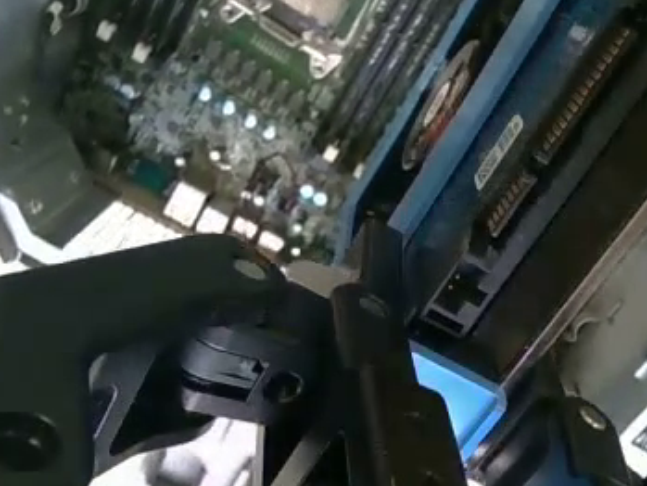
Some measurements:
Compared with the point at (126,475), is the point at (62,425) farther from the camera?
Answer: no
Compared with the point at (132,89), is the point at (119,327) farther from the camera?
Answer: no
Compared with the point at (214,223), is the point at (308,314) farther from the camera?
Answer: no
